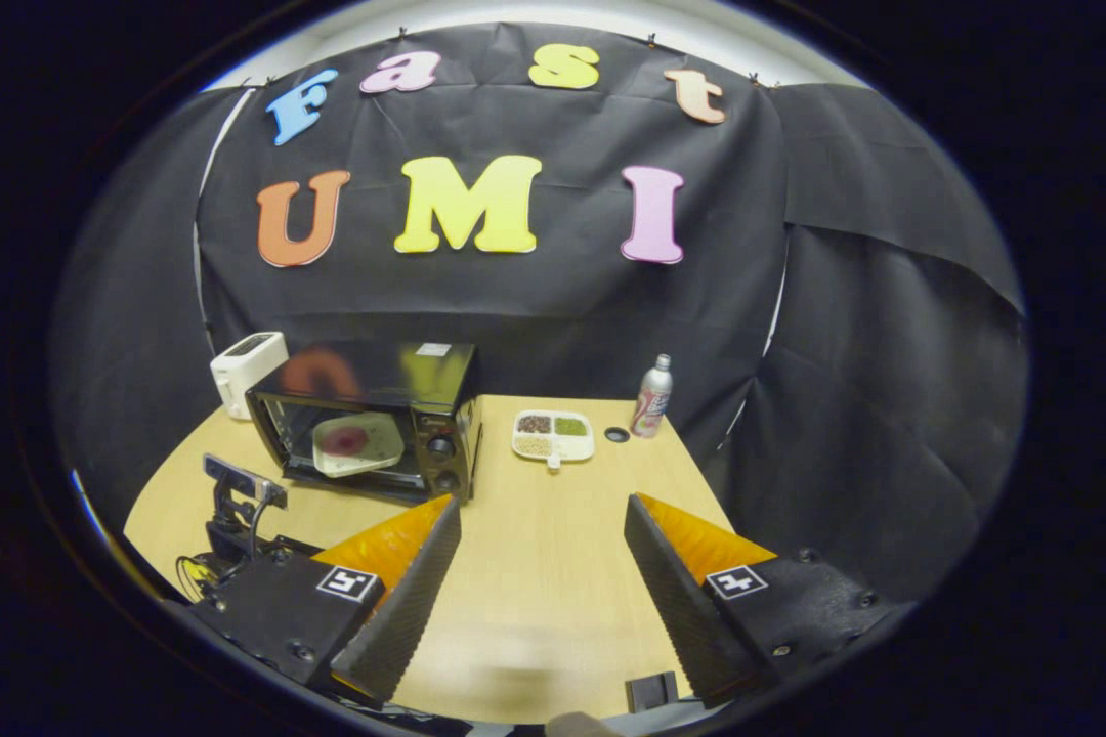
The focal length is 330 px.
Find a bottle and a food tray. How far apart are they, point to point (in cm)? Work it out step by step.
Bottle: at (654, 387), depth ≈ 61.1 cm
Food tray: at (550, 441), depth ≈ 61.4 cm
Difference across the image ≈ 23.5 cm
Depth difference = 61.4 − 61.1 = 0.3 cm
Distance = √(difference across the image² + depth difference²) = √(23.5² + 0.3²) = 23.5 cm
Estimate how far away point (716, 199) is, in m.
0.640
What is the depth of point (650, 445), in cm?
63.0
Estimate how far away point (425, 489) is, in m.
0.434
